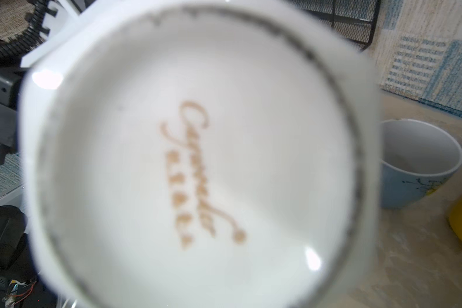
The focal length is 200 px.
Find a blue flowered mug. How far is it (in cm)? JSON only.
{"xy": [422, 152], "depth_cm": 25.6}
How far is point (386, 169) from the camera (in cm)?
23.3
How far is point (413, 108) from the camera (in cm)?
38.2
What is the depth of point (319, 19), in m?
0.498
